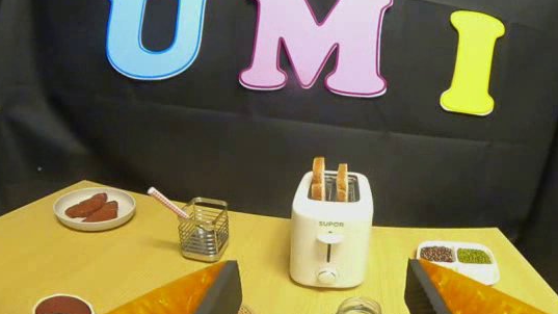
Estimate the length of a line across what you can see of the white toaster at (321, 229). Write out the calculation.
True size ≈ 11.5 cm
Edge pixels: (291, 228), (370, 231)
Size in pixels = √((370 − 291)² + (231 − 228)²) = 79 px
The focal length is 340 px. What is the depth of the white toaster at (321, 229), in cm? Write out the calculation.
Depth = focal length × true size ÷ size in pixels = 340 × 11.5 ÷ 79 = 49.5 cm
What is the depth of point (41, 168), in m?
0.833
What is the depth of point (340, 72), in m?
0.790
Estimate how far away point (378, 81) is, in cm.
79.7
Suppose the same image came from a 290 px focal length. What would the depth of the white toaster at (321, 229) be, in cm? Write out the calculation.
Depth = focal length × true size ÷ size in pixels = 290 × 11.5 ÷ 79 = 42.2 cm
